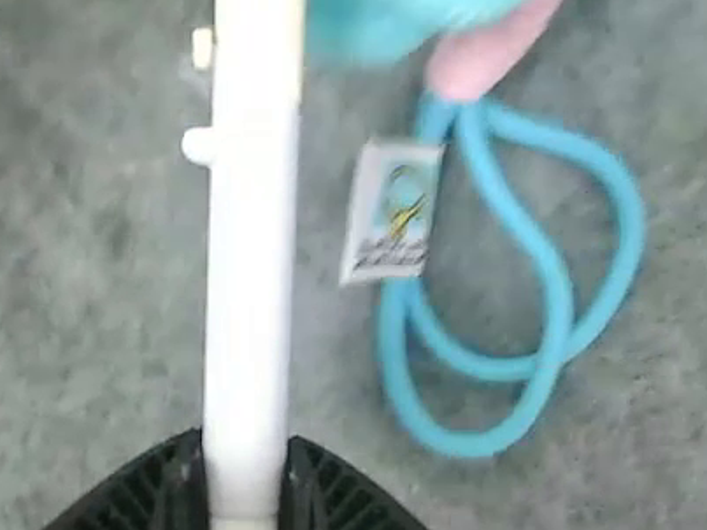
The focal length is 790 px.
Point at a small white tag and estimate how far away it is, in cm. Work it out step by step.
Location: (397, 171)
Edges: (382, 278), (402, 141)
Apparent size = √((402 - 382)² + (278 - 141)²) = 138 px
Actual size ≈ 3.1 cm
Depth = focal length × actual size / apparent size = 790 × 3.1 / 138 = 17.7 cm
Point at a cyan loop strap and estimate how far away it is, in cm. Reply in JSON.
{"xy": [483, 121], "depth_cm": 18.2}
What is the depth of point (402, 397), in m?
0.193
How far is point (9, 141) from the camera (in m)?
0.174
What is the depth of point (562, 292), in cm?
19.3
